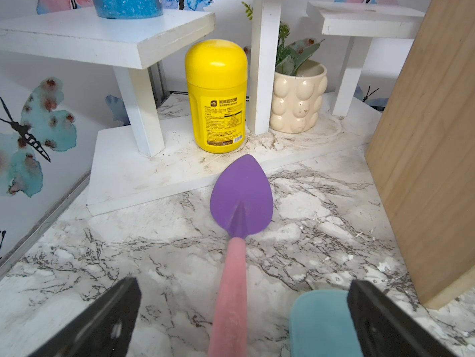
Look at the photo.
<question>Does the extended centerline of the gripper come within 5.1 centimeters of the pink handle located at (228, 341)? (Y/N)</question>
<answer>N</answer>
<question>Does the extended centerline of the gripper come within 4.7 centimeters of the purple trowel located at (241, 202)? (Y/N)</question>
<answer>N</answer>
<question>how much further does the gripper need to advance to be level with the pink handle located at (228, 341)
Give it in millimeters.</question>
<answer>Roughly 16 millimeters.</answer>
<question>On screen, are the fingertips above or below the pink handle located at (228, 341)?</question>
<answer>Above.</answer>
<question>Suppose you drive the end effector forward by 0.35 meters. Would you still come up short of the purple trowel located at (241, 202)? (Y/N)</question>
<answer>N</answer>
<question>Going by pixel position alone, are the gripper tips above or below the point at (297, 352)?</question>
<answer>Above.</answer>
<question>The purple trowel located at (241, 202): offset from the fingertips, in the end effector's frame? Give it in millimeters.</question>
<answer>2 millimeters to the left, 61 millimeters down, 141 millimeters forward.</answer>
